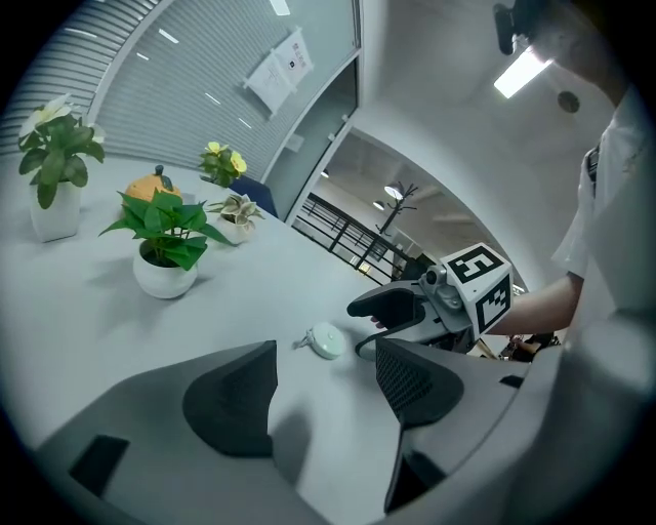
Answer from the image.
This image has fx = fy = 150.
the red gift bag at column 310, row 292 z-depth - Red gift bag not visible
